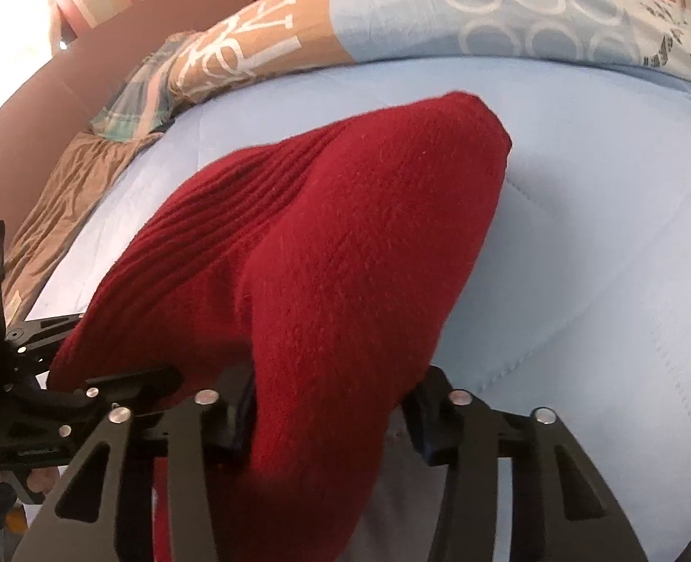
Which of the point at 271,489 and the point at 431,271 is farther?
the point at 431,271

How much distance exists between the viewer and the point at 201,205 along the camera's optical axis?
137 millimetres

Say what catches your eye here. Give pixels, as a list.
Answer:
- knit (353,256)

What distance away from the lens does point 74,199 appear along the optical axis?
1.688 ft

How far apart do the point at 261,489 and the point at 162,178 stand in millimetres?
508

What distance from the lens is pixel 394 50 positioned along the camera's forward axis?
367mm

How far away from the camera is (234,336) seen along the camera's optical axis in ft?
0.412

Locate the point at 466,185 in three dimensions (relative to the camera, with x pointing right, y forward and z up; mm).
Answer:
(49, 110, 38)

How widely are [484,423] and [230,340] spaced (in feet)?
0.349

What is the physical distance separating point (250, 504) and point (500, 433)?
0.073 meters

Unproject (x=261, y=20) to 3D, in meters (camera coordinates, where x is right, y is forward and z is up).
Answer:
(-0.160, 0.410, 0.515)

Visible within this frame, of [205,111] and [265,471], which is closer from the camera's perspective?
[265,471]

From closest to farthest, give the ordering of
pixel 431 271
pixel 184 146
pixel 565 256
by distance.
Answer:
pixel 431 271 → pixel 565 256 → pixel 184 146

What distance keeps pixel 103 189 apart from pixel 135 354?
694mm

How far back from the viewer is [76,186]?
1.740 ft

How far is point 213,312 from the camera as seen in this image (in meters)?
0.127

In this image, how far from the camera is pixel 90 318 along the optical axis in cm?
11.1

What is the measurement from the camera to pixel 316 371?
7.9 cm
